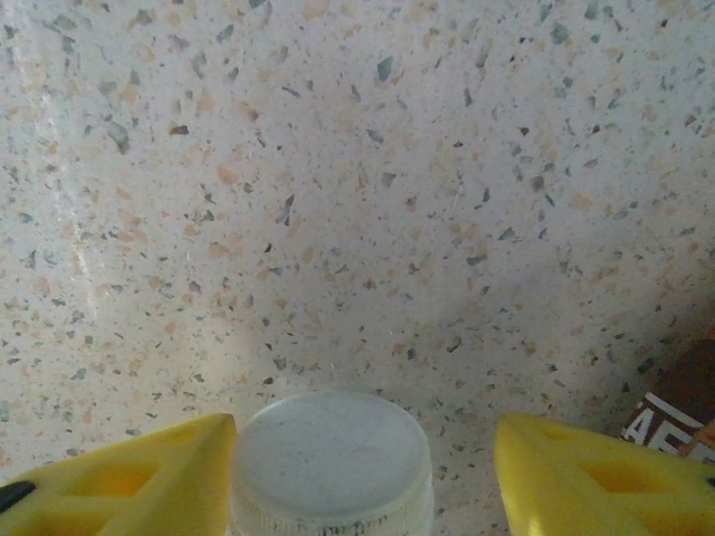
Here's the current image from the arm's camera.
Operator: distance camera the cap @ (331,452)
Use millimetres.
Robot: 94 mm
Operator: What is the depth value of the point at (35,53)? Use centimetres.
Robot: 8.0 cm
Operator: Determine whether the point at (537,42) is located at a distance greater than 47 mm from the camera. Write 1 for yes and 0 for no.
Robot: 1
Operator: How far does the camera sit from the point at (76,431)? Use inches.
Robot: 4.2 in
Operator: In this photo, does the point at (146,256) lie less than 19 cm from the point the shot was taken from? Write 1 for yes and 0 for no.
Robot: 1
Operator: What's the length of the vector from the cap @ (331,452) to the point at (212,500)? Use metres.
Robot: 0.026 m
